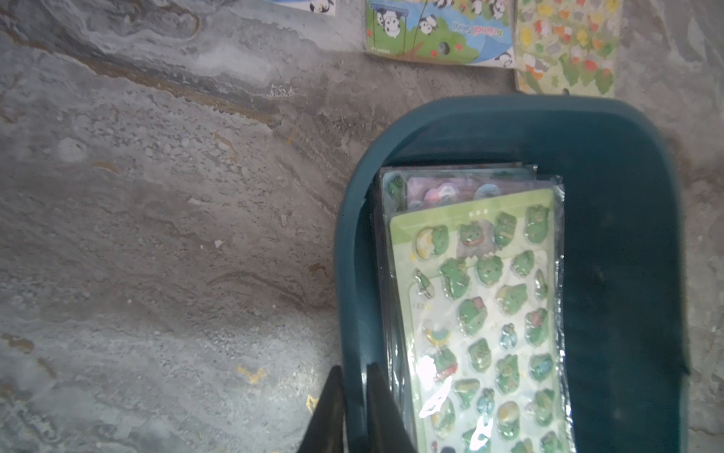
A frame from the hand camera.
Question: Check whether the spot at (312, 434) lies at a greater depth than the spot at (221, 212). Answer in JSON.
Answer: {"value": false}

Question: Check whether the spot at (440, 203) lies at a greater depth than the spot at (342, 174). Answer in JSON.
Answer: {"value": false}

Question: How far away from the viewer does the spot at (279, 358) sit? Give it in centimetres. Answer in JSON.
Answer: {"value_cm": 13.7}

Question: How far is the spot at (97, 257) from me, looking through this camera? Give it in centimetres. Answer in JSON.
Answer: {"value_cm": 11.5}

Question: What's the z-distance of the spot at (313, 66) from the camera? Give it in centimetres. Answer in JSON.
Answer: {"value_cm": 13.5}

